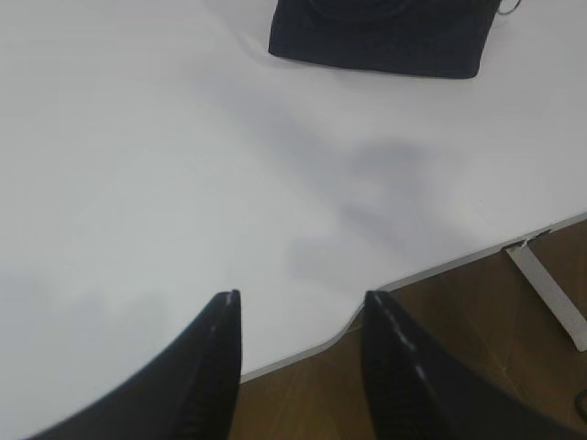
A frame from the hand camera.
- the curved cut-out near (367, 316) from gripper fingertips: 2 cm
